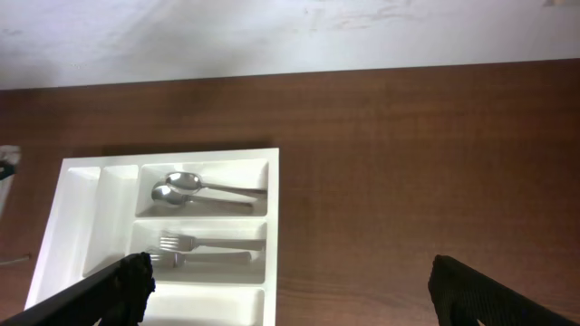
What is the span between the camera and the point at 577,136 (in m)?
0.474

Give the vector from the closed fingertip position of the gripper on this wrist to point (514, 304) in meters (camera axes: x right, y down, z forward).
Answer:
(0.048, -0.005, -0.033)

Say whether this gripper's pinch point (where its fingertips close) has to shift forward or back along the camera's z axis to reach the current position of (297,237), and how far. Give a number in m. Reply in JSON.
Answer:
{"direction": "forward", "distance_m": 0.404}

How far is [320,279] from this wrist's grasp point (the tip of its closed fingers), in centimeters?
41.1

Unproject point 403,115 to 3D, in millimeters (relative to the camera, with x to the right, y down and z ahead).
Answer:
(212, -85, 535)

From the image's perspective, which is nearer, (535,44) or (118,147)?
(535,44)

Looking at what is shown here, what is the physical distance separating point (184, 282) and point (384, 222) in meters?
0.343

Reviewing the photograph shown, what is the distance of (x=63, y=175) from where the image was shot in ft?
1.850

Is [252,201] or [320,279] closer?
[320,279]

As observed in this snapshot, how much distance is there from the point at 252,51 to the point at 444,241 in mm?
466

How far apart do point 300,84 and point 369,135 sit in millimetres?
173

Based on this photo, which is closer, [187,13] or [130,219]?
[187,13]

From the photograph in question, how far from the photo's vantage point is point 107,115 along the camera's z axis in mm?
653

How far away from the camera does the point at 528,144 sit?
0.483 m

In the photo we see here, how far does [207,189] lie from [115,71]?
13.63 inches

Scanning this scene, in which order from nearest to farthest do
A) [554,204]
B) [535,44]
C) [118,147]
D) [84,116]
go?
1. [554,204]
2. [535,44]
3. [118,147]
4. [84,116]

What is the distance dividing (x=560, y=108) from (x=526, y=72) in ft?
0.269

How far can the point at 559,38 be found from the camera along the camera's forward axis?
0.478 meters

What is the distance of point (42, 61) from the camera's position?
618mm

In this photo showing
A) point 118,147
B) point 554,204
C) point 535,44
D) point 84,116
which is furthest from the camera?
point 84,116

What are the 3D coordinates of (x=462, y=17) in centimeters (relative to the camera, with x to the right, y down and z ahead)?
(27.1, -22.4, 45.1)

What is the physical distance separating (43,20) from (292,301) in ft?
2.098

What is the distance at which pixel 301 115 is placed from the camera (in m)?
0.571

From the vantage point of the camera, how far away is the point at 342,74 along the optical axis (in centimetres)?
58.4

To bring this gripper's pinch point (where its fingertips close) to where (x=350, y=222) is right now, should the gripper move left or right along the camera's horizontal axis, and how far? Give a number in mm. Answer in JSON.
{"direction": "right", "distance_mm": 105}

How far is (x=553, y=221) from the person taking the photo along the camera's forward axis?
0.442 meters

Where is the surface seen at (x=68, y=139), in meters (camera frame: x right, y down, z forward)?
(-0.490, -0.049, 0.651)
